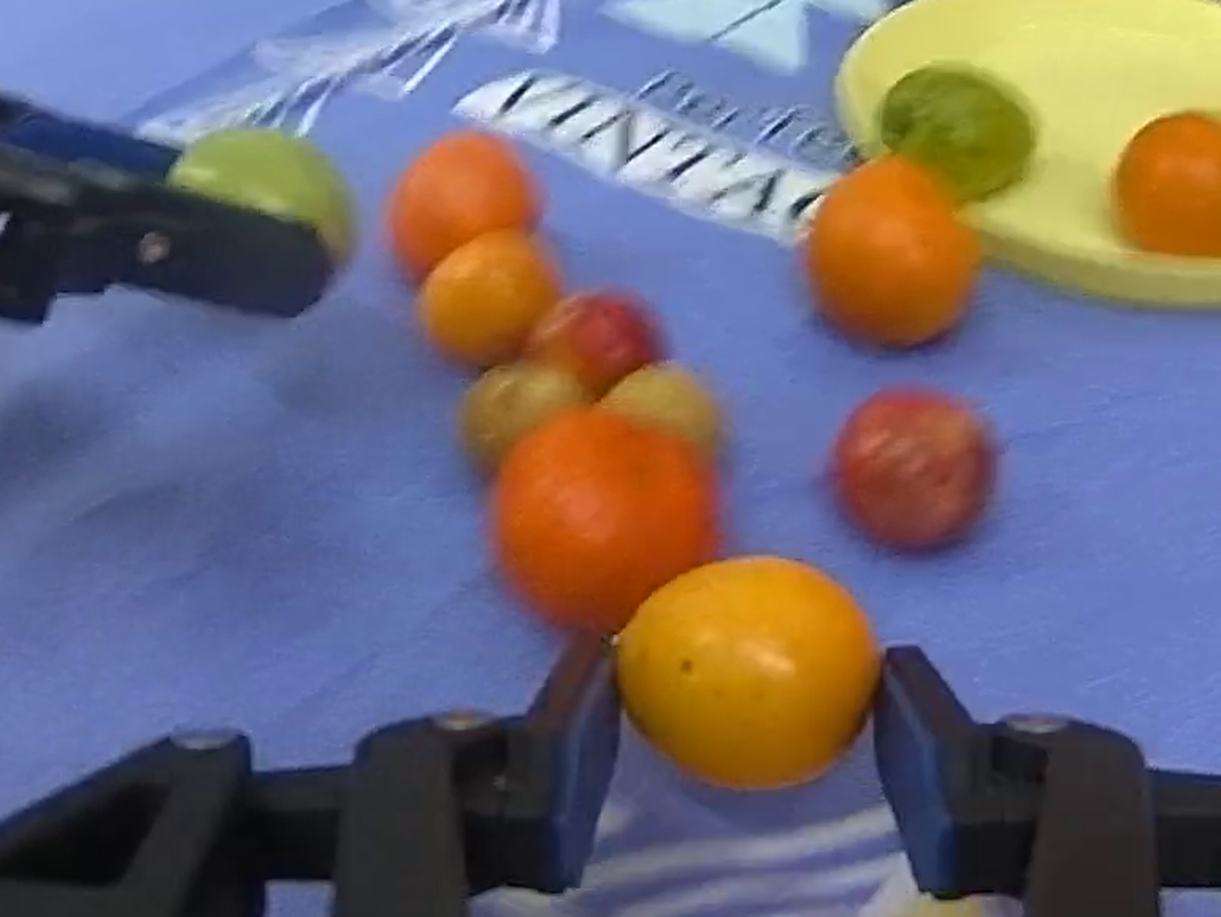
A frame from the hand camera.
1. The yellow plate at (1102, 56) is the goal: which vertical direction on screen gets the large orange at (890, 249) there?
up
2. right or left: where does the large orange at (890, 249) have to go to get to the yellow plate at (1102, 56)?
right
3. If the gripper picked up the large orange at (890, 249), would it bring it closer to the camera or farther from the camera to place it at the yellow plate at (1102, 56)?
farther
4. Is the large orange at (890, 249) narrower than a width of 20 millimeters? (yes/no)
No.
